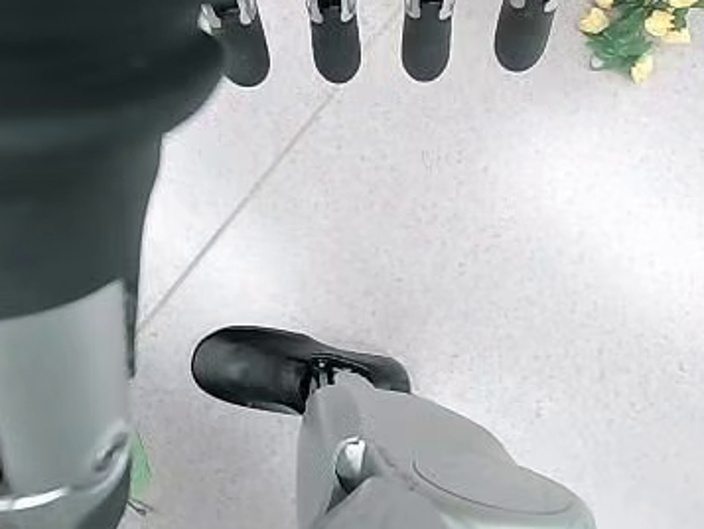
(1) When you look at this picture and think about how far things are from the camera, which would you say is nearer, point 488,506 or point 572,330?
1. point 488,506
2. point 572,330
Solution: 1
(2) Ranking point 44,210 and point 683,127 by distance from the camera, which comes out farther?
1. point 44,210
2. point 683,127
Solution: 2
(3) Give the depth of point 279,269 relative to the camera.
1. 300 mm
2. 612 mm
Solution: 2
